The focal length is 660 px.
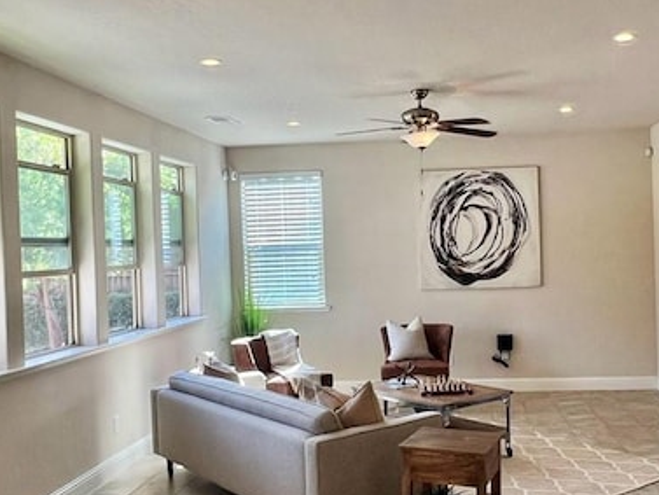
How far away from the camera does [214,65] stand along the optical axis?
4.26 metres

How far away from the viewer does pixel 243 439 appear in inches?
151

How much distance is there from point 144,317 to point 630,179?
511 cm

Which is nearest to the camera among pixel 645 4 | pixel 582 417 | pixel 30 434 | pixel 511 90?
pixel 645 4

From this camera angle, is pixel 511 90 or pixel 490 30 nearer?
pixel 490 30

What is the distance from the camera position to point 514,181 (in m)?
7.10

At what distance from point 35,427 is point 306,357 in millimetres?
3818

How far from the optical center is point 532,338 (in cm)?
712

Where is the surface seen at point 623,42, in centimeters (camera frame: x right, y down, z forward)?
(173, -121, 378)

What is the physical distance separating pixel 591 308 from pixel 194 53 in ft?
16.6

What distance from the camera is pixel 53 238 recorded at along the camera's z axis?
4674mm

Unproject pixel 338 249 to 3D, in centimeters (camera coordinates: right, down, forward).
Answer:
(11, 2, 757)

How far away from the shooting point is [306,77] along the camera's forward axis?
4569mm

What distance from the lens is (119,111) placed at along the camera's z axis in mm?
5348

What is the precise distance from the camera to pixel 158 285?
232 inches

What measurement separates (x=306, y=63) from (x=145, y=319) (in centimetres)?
284

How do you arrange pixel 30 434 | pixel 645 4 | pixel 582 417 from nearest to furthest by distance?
pixel 645 4, pixel 30 434, pixel 582 417

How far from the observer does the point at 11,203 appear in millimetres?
4018

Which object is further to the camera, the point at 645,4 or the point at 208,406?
the point at 208,406

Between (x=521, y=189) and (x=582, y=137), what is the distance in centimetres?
86

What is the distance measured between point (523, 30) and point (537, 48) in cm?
37

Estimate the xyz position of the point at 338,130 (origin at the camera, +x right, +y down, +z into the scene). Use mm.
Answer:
(99, -1161, 6594)

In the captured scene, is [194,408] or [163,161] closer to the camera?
[194,408]
